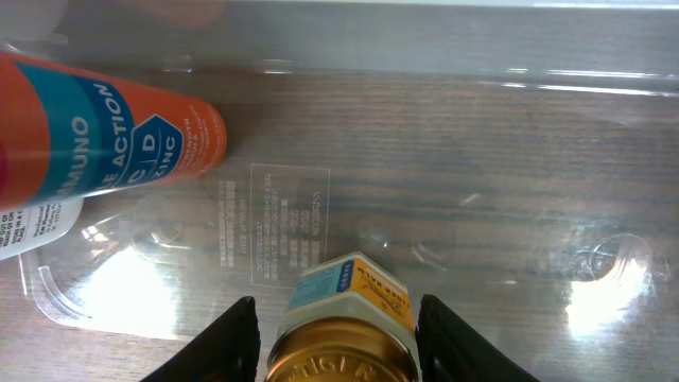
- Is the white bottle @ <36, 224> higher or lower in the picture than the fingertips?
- higher
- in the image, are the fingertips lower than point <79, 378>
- no
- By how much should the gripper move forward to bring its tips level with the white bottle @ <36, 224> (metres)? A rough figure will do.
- approx. 0.03 metres
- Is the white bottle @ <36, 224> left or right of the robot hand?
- left
